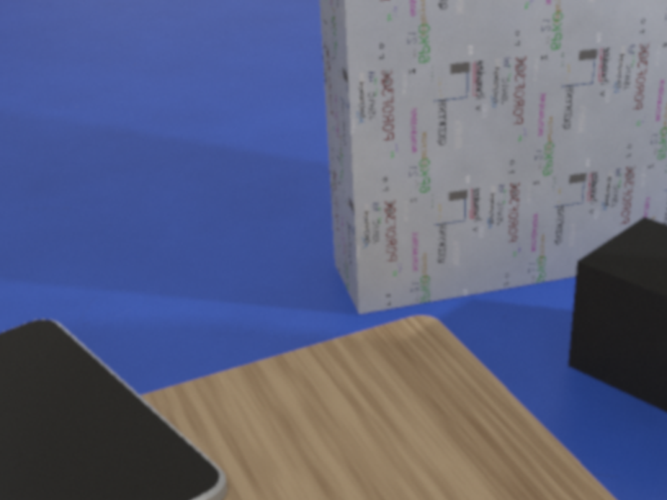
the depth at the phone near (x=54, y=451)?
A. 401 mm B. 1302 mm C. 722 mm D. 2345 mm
A

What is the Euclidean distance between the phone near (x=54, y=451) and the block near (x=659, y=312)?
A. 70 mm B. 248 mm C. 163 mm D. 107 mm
B

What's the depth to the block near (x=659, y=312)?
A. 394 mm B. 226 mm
A

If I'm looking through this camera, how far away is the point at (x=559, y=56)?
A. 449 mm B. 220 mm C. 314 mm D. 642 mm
A

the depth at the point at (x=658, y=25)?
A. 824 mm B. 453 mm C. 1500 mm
B

